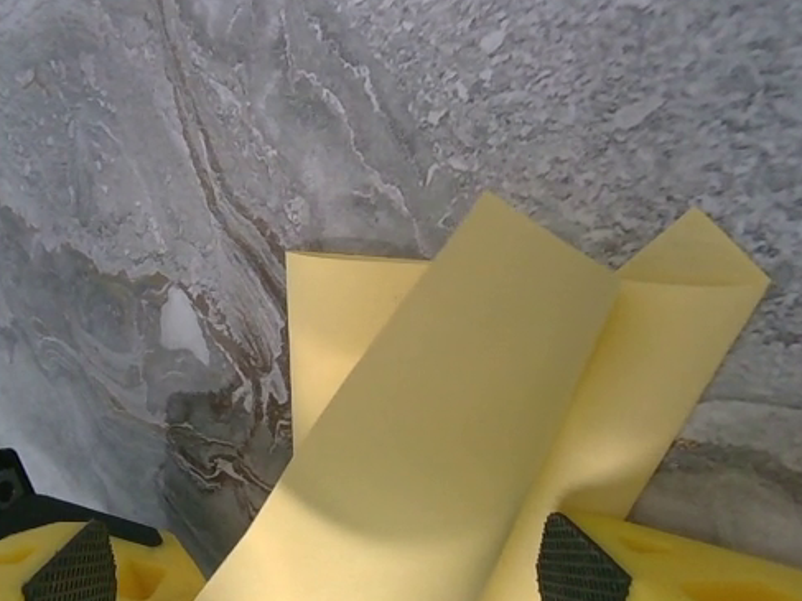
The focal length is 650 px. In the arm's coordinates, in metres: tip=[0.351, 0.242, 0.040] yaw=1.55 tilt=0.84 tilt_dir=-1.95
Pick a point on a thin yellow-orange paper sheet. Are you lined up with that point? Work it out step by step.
Thin yellow-orange paper sheet: pixel (345, 596)
Spot straight below the gripper: (350, 536)
Gap right in the picture ≈ -0.003 m
Gap up in the picture ≈ -0.012 m
Picture right, in the arm's axes = (cos(yaw), sin(yaw)) = (cos(1.55), sin(1.55)) = (0.021, 1.000)
Picture up, in the arm's axes = (-sin(yaw), cos(yaw)) = (-1.000, 0.021)
Move = gap right · picture right + gap up · picture up = -0.003 · (0.021, 1.000) + (-0.012) · (-1.000, 0.021) = (0.012, -0.003) m
Target = tip + move = (0.351, 0.242) + (0.012, -0.003) = (0.363, 0.239) m
Length of the move = √(0.012² + (-0.003)²) = 0.012 m
Lined up (within 0.02 m)? 0.012 < 0.02, so yes
